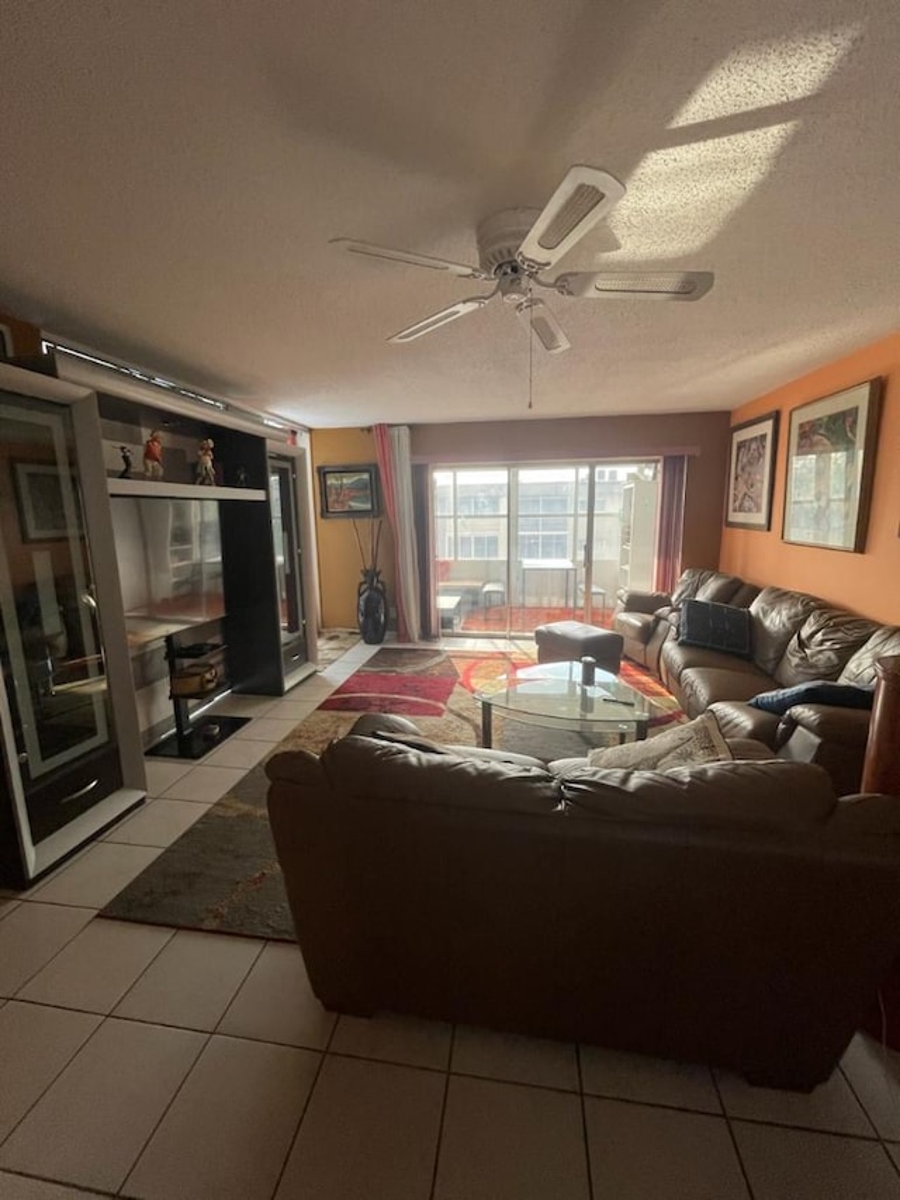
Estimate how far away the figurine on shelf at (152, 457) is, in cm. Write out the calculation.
Edges: (153, 430), (153, 479)
Real size ≈ 28.2 cm
Size in the image = 479 - 430 = 49 px
Focal length ≈ 490 px
Depth = focal length · real size / size in the image = 490 · 28.2 / 49 = 282.0 cm
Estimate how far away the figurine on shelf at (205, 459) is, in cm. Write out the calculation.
Edges: (206, 438), (207, 485)
Real size ≈ 31.9 cm
Size in the image = √((207 - 206)² + (485 - 438)²) = 47 px
Depth = focal length · real size / size in the image = 490 · 31.9 / 47 = 332.6 cm
